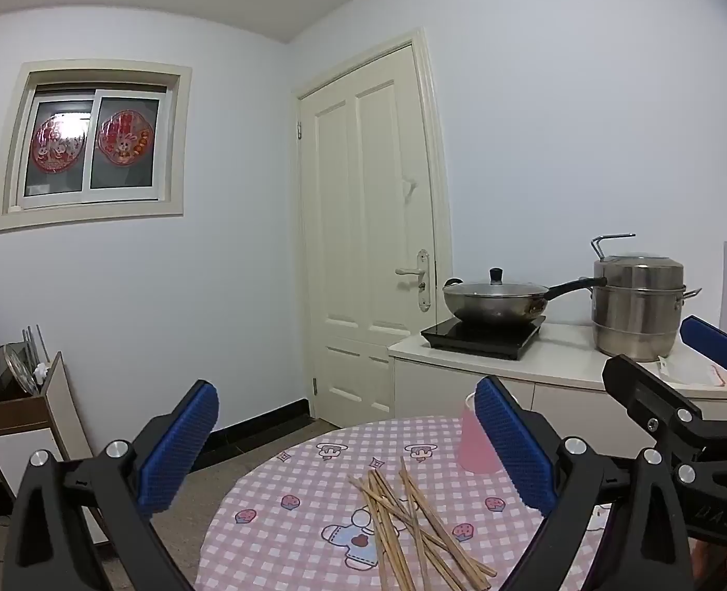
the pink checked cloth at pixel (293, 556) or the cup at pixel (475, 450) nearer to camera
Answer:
the pink checked cloth
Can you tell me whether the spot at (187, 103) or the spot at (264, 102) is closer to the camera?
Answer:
the spot at (187, 103)
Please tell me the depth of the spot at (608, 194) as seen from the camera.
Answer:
around 0.79 m
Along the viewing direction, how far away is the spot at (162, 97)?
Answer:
around 1.25 m
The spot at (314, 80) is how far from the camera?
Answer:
around 1.57 m
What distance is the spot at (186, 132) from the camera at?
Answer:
around 1.33 m
